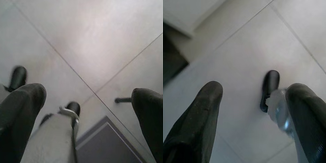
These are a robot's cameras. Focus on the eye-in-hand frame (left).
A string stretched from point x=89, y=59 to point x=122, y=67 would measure 15.3 centimetres.
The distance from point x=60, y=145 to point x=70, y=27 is 54.6 centimetres.
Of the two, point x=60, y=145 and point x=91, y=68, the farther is point x=91, y=68.
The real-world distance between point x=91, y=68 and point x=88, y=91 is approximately 10.6 centimetres.
